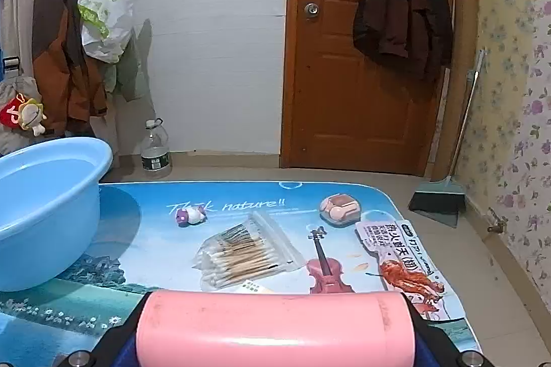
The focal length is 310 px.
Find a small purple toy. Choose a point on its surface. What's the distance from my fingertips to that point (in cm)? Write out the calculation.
Where the fingertips would meet: at (276, 295), depth ≈ 12.9 cm
Small purple toy: at (190, 215), depth ≈ 35.4 cm
Forward = object depth - fingertip depth = 35.4 - 12.9 = 22.5 cm
Right of the fingertips ≈ -10.0 cm
Down from the fingertips ≈ -3.0 cm
Straight-line distance = √(forward² + right² + down²) = √(22.5² + (-10.0)² + (-3.0)²) = 24.8 cm
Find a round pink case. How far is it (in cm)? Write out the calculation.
Position in the image: (339, 210)
Opposite edges: (320, 217), (359, 204)
Apparent size = √((359 - 320)² + (217 - 204)²) = 41 px
True size ≈ 5.0 cm
Distance from the camera = focal length × true size / apparent size = 310 × 5.0 / 41 = 37.8 cm
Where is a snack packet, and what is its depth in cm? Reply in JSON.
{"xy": [404, 262], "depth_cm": 30.5}
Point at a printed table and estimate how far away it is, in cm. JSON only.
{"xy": [153, 262], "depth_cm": 30.0}
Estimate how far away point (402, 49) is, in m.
1.191
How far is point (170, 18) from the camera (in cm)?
132.7
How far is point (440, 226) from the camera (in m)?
1.331
